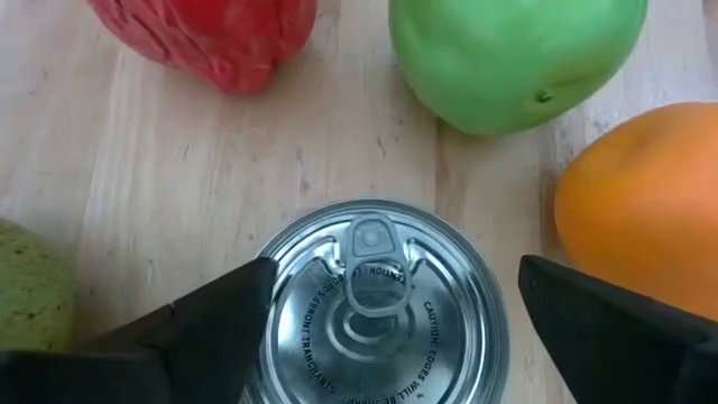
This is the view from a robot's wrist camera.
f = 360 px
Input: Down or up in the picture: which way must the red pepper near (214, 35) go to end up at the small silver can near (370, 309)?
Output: Down.
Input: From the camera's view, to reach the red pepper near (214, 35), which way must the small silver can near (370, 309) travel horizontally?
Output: Left.
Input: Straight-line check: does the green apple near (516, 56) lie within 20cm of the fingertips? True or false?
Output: True.
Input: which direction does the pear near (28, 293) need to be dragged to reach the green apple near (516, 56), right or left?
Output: Right.
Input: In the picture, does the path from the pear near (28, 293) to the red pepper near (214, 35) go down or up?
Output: Up.
